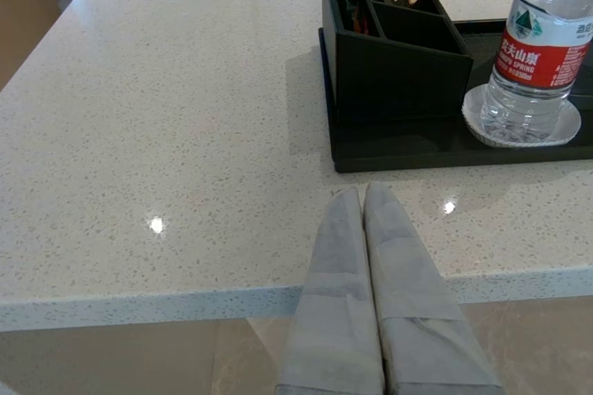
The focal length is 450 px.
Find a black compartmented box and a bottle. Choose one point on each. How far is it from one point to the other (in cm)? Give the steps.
Black compartmented box: at (397, 88), depth ≈ 39.3 cm
Bottle: at (559, 3), depth ≈ 30.0 cm
Gap in the image plane ≈ 9.8 cm
Depth gap = 39.3 − 30.0 = 9.3 cm
Straight-line distance = √(gap in the image plane² + depth gap²) = √(9.8² + 9.3²) = 13.5 cm
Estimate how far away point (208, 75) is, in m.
0.50
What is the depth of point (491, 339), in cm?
121.7
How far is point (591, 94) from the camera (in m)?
0.42
